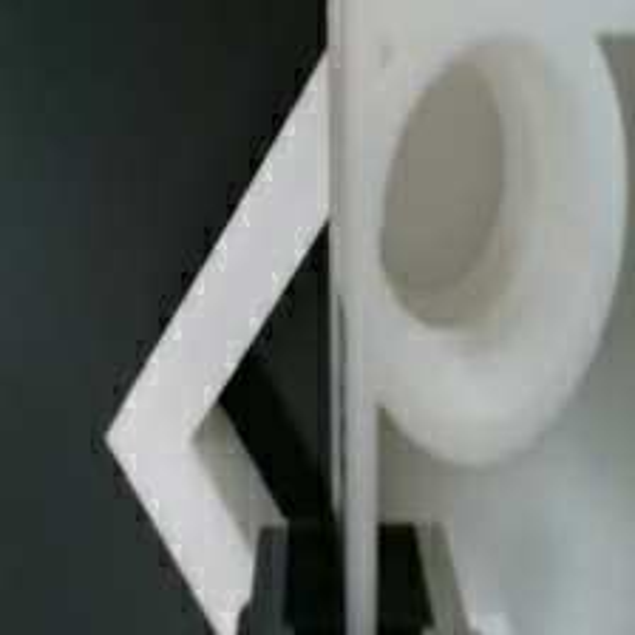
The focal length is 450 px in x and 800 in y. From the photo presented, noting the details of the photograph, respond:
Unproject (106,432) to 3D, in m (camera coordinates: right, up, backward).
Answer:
(-0.086, -0.027, -0.180)

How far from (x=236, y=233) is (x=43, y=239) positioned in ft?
0.28

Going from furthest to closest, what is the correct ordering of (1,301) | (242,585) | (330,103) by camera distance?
(1,301) > (242,585) > (330,103)

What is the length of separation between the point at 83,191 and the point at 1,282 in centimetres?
4.0

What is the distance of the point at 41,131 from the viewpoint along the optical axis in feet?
0.55

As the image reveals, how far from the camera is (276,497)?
0.595 ft

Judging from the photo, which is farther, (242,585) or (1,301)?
(1,301)

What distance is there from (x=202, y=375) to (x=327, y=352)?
0.163 ft

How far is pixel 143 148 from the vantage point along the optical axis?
0.544 ft

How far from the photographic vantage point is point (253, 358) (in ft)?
0.57

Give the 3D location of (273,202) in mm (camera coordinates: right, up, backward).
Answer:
(-15, 19, -137)

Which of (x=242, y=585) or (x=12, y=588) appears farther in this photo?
(x=12, y=588)

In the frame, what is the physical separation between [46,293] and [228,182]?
0.08m

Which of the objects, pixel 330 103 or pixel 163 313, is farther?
pixel 163 313

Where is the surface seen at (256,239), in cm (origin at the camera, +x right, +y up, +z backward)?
(-2.0, 1.3, -13.9)

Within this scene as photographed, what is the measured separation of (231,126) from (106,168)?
48 millimetres

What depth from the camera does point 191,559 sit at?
0.503 ft

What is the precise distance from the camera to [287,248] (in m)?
0.14

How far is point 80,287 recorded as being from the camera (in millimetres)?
173

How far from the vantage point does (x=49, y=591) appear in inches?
7.47

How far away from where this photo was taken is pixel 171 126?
16.5cm

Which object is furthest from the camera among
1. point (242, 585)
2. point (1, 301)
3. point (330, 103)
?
point (1, 301)
